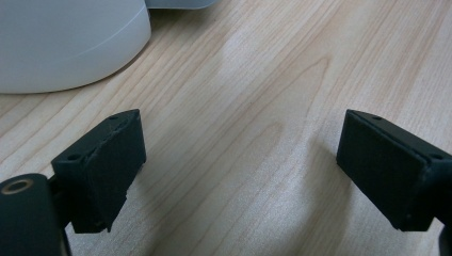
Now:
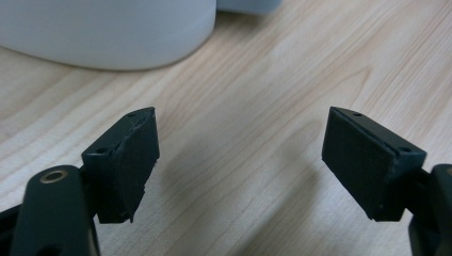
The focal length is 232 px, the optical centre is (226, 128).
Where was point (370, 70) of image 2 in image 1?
[330, 58]
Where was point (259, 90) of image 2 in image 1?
[210, 95]
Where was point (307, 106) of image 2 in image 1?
[265, 106]
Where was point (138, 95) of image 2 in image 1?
[70, 118]
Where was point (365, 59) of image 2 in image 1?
[323, 46]
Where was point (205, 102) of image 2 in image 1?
[149, 117]
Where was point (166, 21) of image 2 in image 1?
[83, 30]
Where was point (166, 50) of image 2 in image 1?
[95, 63]
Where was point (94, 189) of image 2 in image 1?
on the gripper
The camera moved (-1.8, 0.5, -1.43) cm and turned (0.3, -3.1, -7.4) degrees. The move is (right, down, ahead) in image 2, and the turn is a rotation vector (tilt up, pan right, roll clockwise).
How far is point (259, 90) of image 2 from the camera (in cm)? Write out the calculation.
In image 1: (210, 95)
Lens distortion: small
Corrected for the turn = (210, 95) rotated by (-0.3, 3.1, 7.4) degrees = (227, 95)
Parallax in x = 227 − 259 = -32 px
Pixels from centre = 227 − 226 = 1 px
Depth = (focal length × move right − pixels from centre × move ahead) / parallax = (232 × (-1.8) − 1 × (-1.43)) / (-32) = (-417.6 − (-1.43)) / (-32) = -416.17 / (-32) = 13.0 cm
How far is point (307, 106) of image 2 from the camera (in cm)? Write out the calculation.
In image 1: (265, 106)
Lens distortion: small
Corrected for the turn = (265, 106) rotated by (-0.3, 3.1, 7.4) degrees = (280, 113)
Parallax in x = 280 − 307 = -27 px
Pixels from centre = 280 − 226 = 54 px
Depth = (focal length × move right − pixels from centre × move ahead) / parallax = (232 × (-1.8) − 54 × (-1.43)) / (-27) = (-417.6 − (-77.22)) / (-27) = -340.38 / (-27) = 12.6 cm
